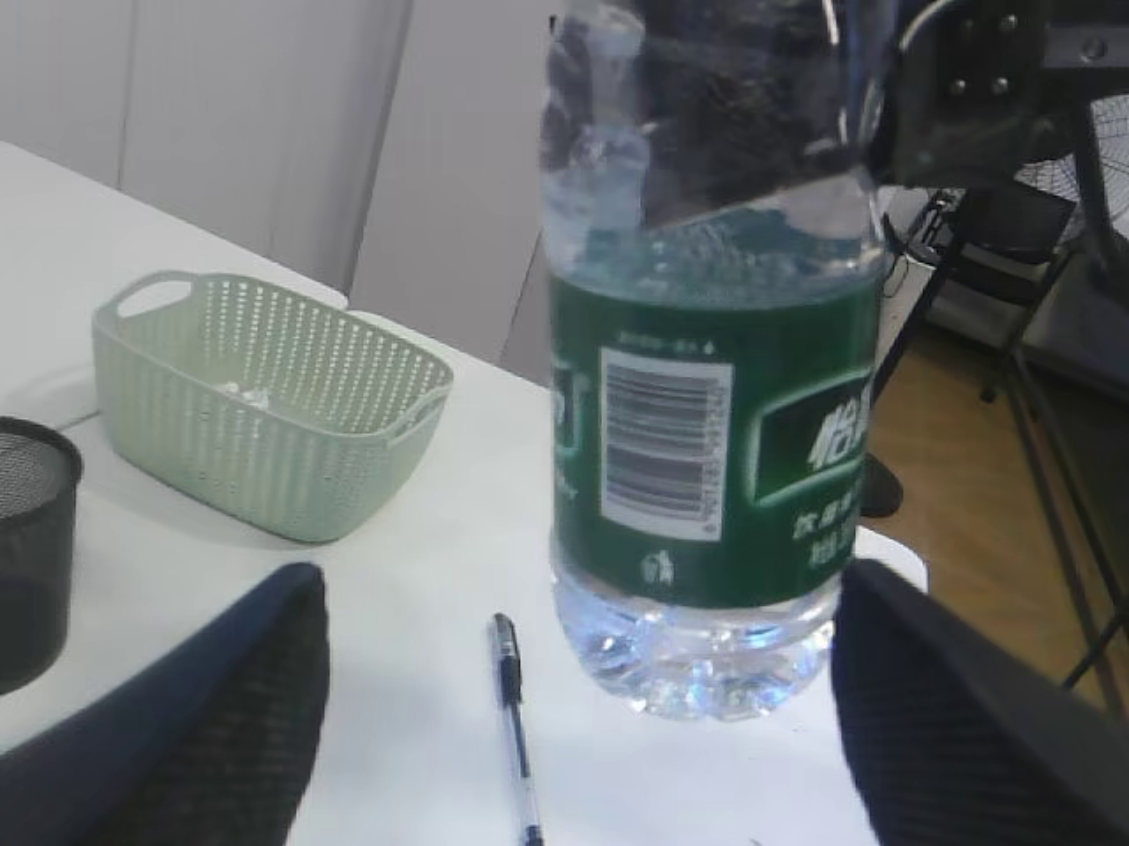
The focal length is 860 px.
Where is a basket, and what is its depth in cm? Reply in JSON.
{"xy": [265, 423], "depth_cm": 49.4}
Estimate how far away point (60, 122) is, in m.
1.16
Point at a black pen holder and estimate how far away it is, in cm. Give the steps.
Position in the image: (27, 547)
Edge pixels: (41, 425), (41, 674)
Apparent span = 674 - 425 = 249 px
True span: about 11.6 cm
Distance = focal length * true span / apparent span = 860 * 11.6 / 249 = 40.1 cm
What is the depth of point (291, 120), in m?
1.59
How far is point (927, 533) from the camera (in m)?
2.39
